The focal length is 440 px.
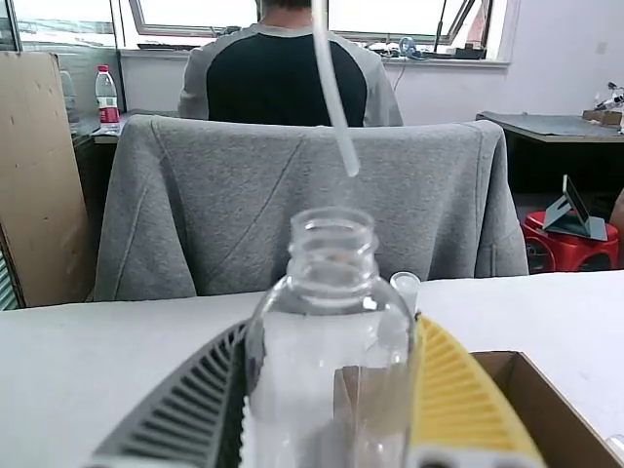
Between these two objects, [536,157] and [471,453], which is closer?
[471,453]

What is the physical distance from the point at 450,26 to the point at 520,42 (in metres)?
0.34

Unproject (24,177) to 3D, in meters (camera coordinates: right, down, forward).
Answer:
(-0.638, -0.127, 0.977)

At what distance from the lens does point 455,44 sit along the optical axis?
2.28 meters

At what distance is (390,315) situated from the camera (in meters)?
0.11

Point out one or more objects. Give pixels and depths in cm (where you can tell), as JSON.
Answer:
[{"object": "cardboard box", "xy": [545, 389], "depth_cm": 31.3}, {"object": "grey jacket", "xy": [293, 196], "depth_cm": 50.6}, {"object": "clear bottle", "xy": [331, 370]}]

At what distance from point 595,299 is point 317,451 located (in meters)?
0.51

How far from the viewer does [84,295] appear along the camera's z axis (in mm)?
1281

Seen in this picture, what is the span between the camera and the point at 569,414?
29.2 cm

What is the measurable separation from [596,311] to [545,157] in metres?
1.64

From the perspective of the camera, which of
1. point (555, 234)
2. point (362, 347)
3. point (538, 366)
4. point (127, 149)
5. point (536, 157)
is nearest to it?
point (362, 347)

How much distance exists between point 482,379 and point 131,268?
50.0 centimetres

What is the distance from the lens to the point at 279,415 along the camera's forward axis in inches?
4.21

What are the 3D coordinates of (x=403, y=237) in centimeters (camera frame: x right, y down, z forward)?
(11.1, 0.3, 54.4)

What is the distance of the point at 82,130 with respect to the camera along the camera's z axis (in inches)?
54.25

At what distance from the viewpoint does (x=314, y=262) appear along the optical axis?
0.11 m

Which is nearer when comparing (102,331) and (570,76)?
(102,331)

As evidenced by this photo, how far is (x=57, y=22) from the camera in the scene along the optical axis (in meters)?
1.20
